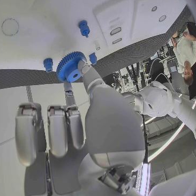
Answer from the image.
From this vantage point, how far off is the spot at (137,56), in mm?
About 386 mm.
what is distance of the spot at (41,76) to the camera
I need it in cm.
About 19 cm.
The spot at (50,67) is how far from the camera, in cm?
About 13 cm.
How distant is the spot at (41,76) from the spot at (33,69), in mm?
About 69 mm.
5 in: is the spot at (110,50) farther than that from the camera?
Yes.
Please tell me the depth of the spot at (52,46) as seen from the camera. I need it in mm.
About 104 mm.
